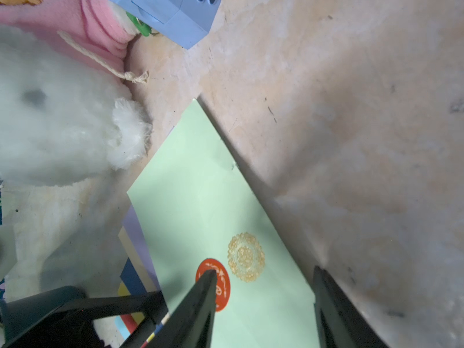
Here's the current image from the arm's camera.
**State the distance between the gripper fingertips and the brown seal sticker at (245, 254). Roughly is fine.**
approx. 0.03m

